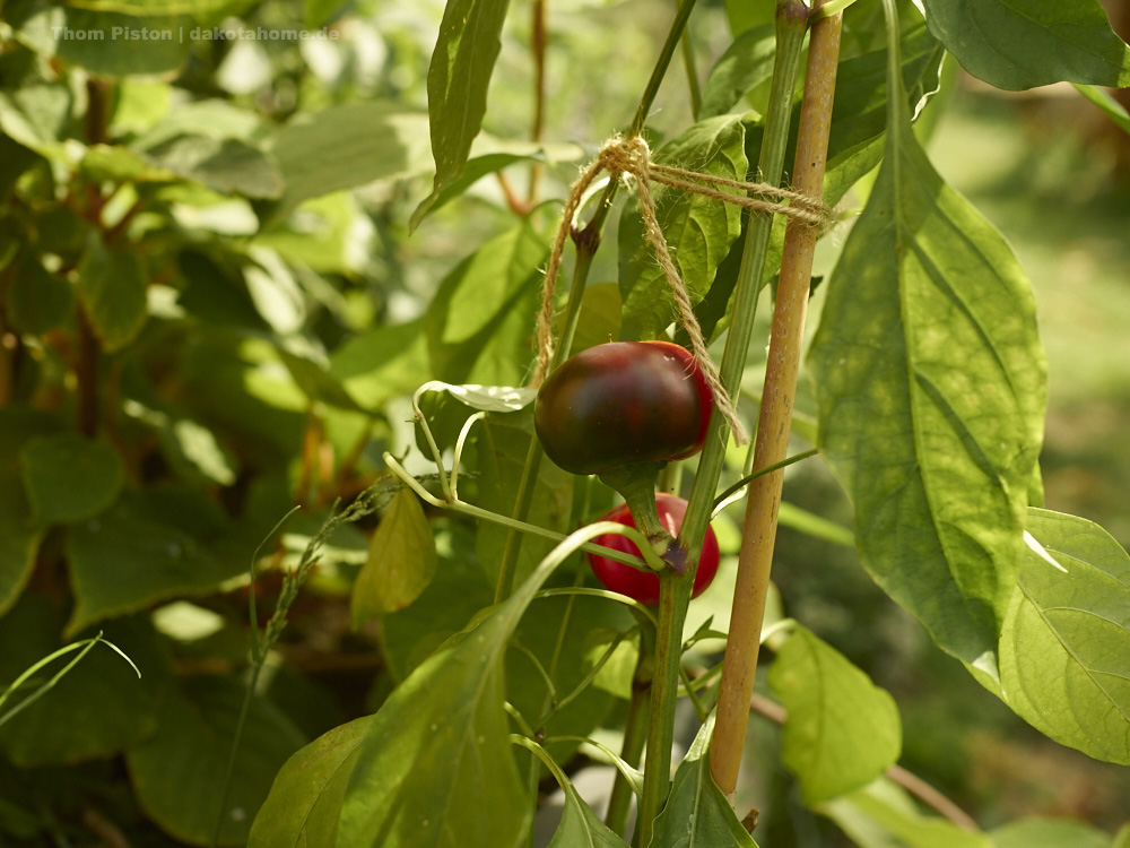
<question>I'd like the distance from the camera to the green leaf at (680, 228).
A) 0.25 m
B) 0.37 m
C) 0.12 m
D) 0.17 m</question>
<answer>A</answer>
